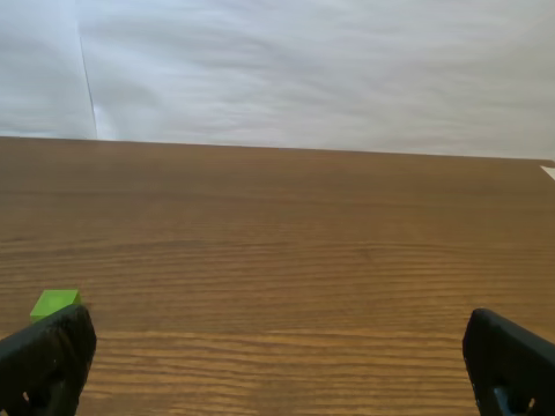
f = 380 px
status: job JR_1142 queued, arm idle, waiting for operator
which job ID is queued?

The queued job is JR_1142.

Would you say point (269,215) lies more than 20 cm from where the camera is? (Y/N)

Y

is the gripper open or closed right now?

It's open, with the two fingers spread wide apart.

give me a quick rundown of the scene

A brown wood-grain surface fills most of the view, with a plain white backdrop behind it. A small green block sits at the left, partly hidden by a dark gripper finger, and another finger shows at the lower right. A bit of something white pokes in at the right edge.

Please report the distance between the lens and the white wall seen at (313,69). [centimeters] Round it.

about 57 cm

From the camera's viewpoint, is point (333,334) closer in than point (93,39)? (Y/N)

Y

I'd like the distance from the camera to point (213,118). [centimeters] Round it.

about 60 cm

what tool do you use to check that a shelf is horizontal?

A spirit level

